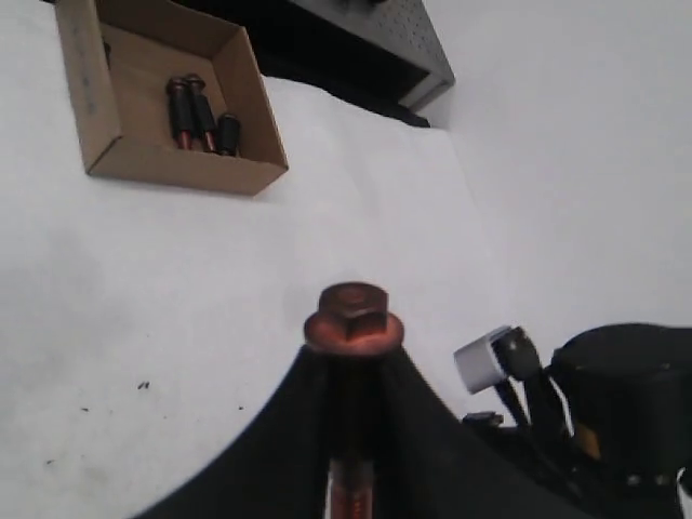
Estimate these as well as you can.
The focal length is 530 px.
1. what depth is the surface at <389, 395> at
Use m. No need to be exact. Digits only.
0.09
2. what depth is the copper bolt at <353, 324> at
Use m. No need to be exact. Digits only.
0.10
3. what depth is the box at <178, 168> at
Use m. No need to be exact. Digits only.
0.40
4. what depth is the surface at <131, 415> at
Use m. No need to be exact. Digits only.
0.33
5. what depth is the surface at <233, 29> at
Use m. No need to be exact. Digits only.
0.50
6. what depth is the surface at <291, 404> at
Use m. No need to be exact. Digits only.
0.09
